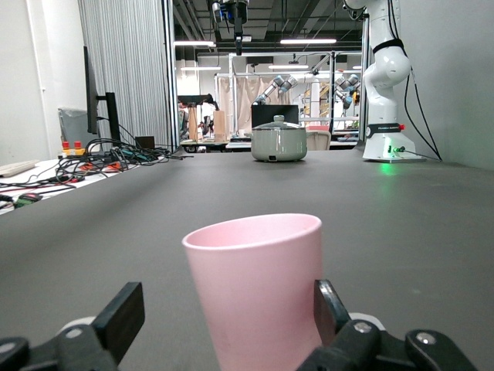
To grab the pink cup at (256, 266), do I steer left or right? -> right
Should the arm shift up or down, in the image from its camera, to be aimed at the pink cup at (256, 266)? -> up
